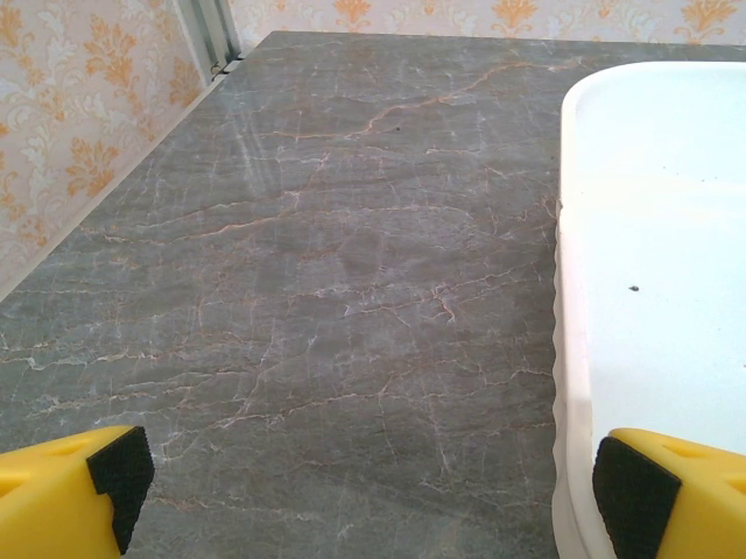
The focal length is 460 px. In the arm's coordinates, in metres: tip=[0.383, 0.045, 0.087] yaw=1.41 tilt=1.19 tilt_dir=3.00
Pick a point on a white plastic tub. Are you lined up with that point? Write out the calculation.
White plastic tub: pixel (653, 233)
Where the gripper would land if lowered vertically: (386, 542)
Offset right in the image ≈ 0.135 m
Offset up in the image ≈ 0.133 m
Image right, in the arm's axes = (cos(yaw), sin(yaw)) = (cos(1.41), sin(1.41)) = (0.160, 0.987)
Image up, in the arm's axes = (-sin(yaw), cos(yaw)) = (-0.987, 0.160)
Move = offset right · image right + offset up · image up = 0.135 · (0.160, 0.987) + 0.133 · (-0.987, 0.160) = (-0.110, 0.155) m
Goal = tip + move = (0.383, 0.045) + (-0.110, 0.155) = (0.273, 0.200) m
Length of the move = √((-0.110)² + 0.155²) = 0.190 m
Lined up (within 0.02 m)? 0.190 ≥ 0.02, so no
